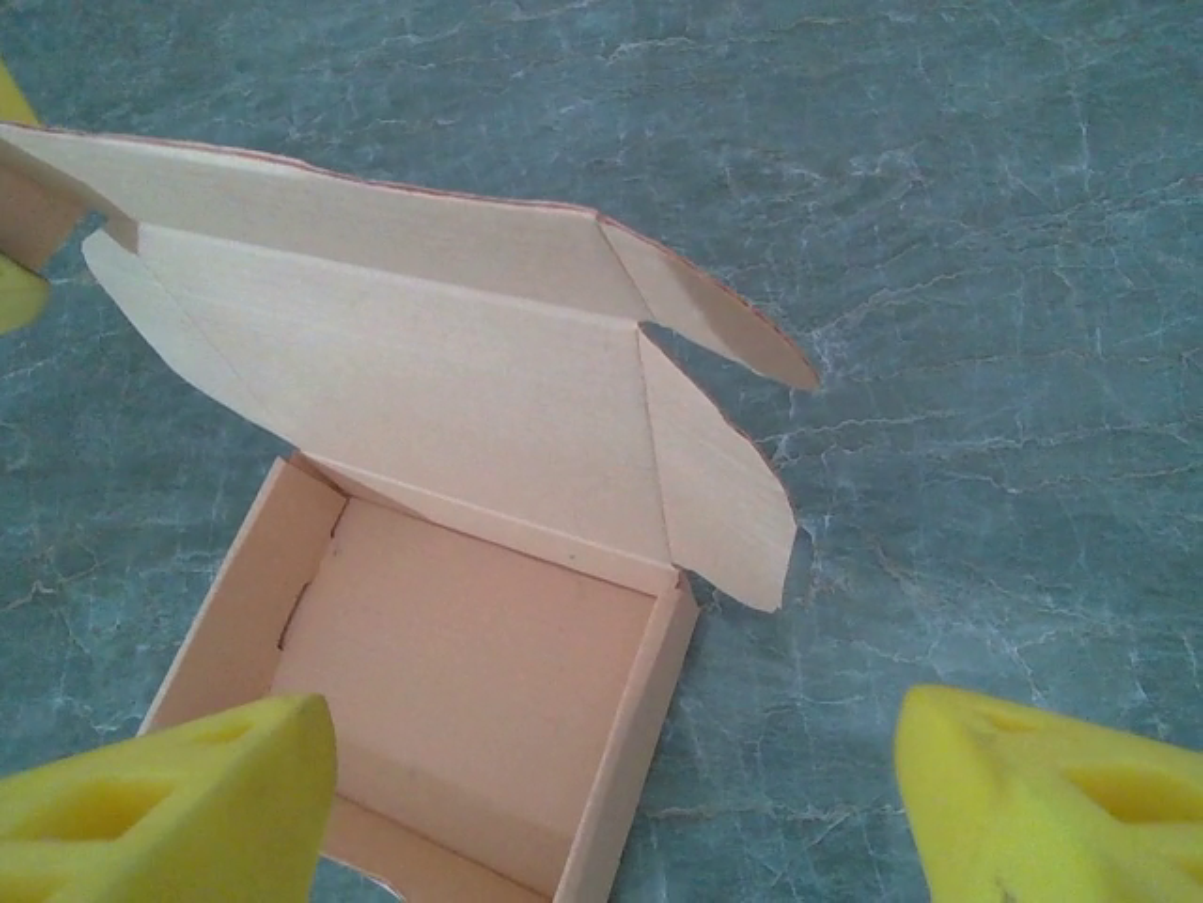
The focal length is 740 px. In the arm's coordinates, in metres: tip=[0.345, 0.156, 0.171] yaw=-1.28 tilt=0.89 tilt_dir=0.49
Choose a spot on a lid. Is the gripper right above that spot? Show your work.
Lid: pixel (444, 347)
Where the gripper would land: (724, 747)
Gap right in the picture ≈ -0.044 m
Gap up in the picture ≈ 0.077 m
Picture right, in the arm's axes = (cos(yaw), sin(yaw)) = (cos(-1.28), sin(-1.28)) = (0.287, -0.958)
Picture up, in the arm's axes = (-sin(yaw), cos(yaw)) = (0.958, 0.287)
Move = gap right · picture right + gap up · picture up = -0.044 · (0.287, -0.958) + 0.077 · (0.958, 0.287) = (0.061, 0.064) m
Goal = tip + move = (0.345, 0.156) + (0.061, 0.064) = (0.406, 0.220) m
Distance to move = √(0.061² + 0.064²) = 0.088 m
Lined up (within 0.02 m)? 0.088 ≥ 0.02, so no
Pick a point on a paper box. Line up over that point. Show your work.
Paper box: pixel (491, 508)
Where the gripper would land: (724, 747)
Gap right in the picture ≈ -0.065 m
Gap up in the picture ≈ 0.069 m
Picture right, in the arm's axes = (cos(yaw), sin(yaw)) = (cos(-1.28), sin(-1.28)) = (0.287, -0.958)
Picture up, in the arm's axes = (-sin(yaw), cos(yaw)) = (0.958, 0.287)
Move = gap right · picture right + gap up · picture up = -0.065 · (0.287, -0.958) + 0.069 · (0.958, 0.287) = (0.047, 0.082) m
Goal = tip + move = (0.345, 0.156) + (0.047, 0.082) = (0.392, 0.238) m
Distance to move = √(0.047² + 0.082²) = 0.095 m
Lined up to begin with (within 0.02 m)? 0.095 ≥ 0.02, so no
